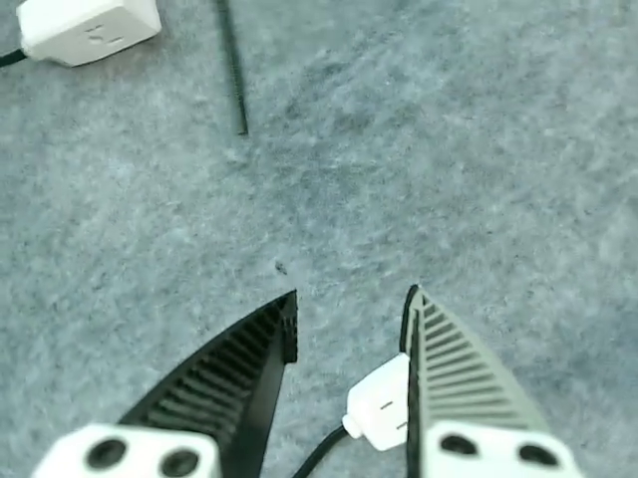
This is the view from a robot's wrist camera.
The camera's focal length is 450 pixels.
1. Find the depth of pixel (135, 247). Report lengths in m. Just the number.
0.208
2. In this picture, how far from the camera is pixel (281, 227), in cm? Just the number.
20.0
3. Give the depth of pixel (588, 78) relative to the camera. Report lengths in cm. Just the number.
18.1
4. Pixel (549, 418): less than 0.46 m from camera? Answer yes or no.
yes
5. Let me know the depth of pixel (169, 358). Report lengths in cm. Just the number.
21.7
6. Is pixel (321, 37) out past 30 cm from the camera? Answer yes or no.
no
